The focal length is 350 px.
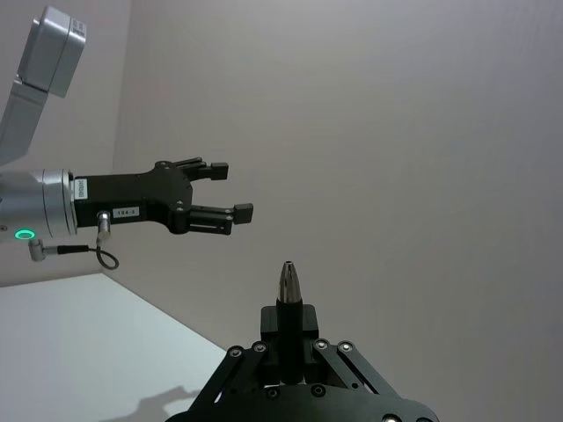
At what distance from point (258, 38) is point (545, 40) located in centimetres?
39.1

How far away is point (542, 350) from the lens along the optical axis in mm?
355

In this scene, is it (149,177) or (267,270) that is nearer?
(149,177)

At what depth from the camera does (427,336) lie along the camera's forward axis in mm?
423

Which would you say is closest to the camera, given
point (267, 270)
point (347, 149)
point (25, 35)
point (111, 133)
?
point (347, 149)

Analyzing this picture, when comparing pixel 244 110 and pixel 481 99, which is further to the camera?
pixel 244 110

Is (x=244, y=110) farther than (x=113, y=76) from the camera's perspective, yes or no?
No

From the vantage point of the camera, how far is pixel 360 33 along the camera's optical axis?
464 millimetres

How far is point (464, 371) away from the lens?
15.70 inches

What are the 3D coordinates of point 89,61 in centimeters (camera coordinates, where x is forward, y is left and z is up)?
(71.4, 39.6, 31.1)

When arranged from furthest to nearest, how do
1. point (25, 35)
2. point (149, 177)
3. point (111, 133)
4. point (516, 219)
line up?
point (111, 133), point (25, 35), point (516, 219), point (149, 177)

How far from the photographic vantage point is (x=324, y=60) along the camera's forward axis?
498mm

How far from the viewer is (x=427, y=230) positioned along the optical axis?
41.9 centimetres

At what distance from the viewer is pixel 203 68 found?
2.097 ft

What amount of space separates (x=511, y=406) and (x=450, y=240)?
188 millimetres

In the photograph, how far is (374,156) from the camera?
1.500 feet

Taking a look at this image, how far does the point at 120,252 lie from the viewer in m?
0.839

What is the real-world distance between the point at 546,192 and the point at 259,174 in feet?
1.256

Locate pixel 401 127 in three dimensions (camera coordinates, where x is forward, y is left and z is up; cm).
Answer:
(43.5, -15.3, 10.5)

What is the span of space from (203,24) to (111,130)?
334 millimetres

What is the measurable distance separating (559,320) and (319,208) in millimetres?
298

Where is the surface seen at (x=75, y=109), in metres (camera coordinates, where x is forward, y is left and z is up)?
(0.720, 0.428, 0.214)

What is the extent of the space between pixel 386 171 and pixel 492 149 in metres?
0.120
